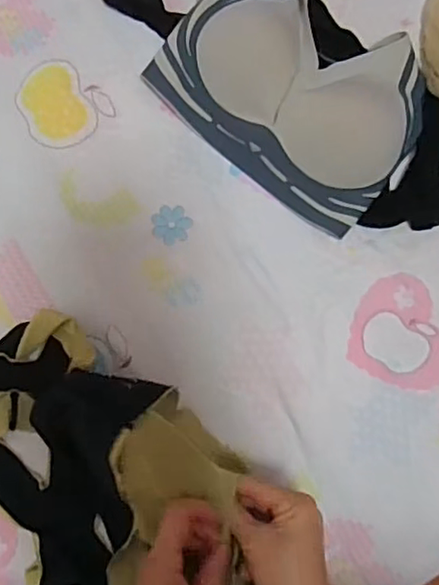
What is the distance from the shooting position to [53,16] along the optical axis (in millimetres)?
560

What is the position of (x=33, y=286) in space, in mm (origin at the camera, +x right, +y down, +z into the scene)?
(-178, -8, 543)

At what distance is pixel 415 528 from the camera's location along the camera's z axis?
1.875 feet

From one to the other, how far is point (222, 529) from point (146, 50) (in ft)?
1.430

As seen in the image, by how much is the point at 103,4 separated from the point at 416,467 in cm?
53.7

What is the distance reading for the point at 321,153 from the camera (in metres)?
0.554

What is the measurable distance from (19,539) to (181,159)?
1.225ft

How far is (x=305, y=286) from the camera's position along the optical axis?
56.7cm

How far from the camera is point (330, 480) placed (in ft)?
1.851

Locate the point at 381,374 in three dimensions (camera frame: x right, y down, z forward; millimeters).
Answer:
(147, 71, 571)

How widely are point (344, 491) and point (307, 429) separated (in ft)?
0.207

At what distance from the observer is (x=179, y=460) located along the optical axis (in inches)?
18.21

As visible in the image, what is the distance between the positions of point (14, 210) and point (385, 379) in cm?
38.4

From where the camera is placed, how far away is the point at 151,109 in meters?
0.559

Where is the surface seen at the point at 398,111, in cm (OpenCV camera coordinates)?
(17.0, -17.6, 56.2)

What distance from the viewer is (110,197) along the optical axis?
0.556 m

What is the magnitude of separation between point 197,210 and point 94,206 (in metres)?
0.100

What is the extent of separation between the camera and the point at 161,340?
0.553 meters
